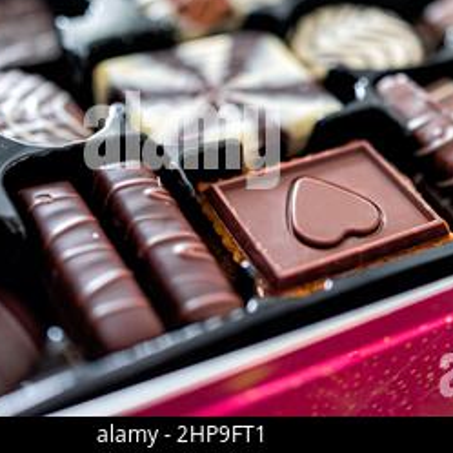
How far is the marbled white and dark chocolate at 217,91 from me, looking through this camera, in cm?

22.0cm

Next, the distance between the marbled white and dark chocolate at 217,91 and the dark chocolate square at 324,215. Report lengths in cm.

3.2cm

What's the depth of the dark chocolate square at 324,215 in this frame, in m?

0.198m

